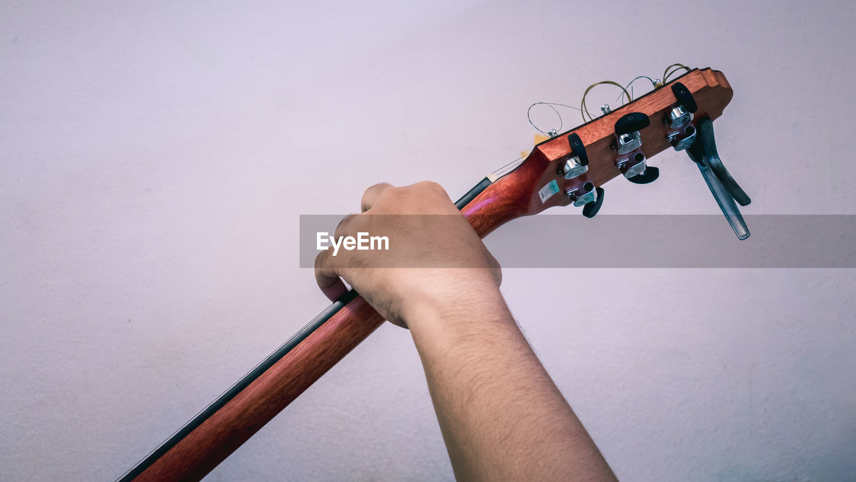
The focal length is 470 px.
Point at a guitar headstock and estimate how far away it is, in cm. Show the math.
Pixel: (606, 151)
Edges: (473, 220), (729, 87)
Span in the image = sqrt((729 - 473)^2 + (220 - 87)^2) = 288 px
Real span ≈ 21.8 cm
Depth = focal length * real span / span in the image = 470 * 21.8 / 288 = 35.6 cm
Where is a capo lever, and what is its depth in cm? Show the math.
Pixel: (719, 179)
Edges: (699, 125), (745, 237)
Span in the image = sqrt((745 - 699)^2 + (237 - 125)^2) = 121 px
Real span ≈ 9.1 cm
Depth = focal length * real span / span in the image = 470 * 9.1 / 121 = 35.3 cm
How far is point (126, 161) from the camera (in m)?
0.499
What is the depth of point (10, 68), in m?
0.519
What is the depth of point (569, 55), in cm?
52.1
